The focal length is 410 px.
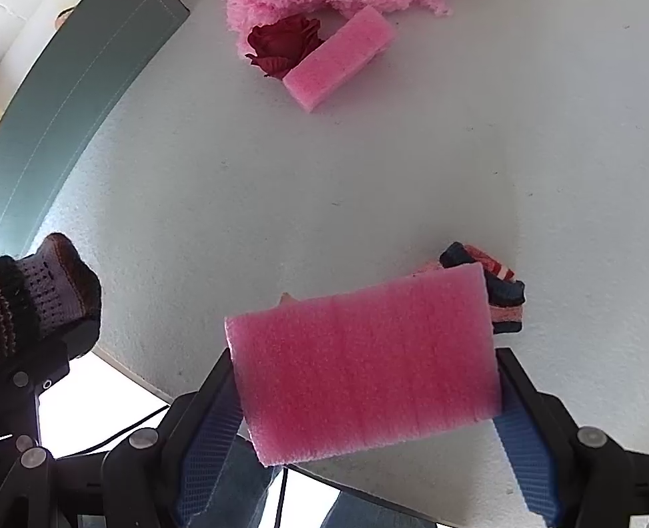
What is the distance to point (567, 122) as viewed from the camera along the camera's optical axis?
0.230m

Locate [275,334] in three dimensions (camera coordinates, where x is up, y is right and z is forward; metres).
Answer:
(-0.018, -0.013, 0.104)

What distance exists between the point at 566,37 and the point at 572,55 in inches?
0.63

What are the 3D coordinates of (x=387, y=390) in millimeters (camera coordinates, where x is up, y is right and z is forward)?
(-32, 16, 100)

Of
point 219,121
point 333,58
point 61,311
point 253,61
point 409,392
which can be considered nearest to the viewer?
point 409,392

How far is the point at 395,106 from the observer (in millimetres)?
248

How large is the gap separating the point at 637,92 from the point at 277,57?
10.13 inches

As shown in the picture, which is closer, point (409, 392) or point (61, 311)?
point (409, 392)

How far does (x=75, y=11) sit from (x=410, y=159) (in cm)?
23.5

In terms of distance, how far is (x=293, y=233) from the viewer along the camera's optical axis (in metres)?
0.262

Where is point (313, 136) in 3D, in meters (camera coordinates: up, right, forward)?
(0.082, -0.008, 0.257)

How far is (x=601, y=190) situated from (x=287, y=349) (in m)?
0.242

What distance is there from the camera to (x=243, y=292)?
0.268 m

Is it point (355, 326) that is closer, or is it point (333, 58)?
point (355, 326)

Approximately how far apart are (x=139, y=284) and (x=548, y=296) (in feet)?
0.933

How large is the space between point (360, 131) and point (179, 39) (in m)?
0.165

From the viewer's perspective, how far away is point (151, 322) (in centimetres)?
28.0

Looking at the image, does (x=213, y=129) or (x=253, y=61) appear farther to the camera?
(x=213, y=129)

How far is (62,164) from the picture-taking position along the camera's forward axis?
274 millimetres

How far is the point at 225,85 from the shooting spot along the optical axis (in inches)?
10.42

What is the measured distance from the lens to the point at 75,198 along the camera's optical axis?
28.9 cm

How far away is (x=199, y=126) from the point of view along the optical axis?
0.882 feet

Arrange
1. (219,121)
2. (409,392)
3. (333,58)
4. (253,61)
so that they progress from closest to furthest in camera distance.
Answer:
(409,392) → (333,58) → (253,61) → (219,121)
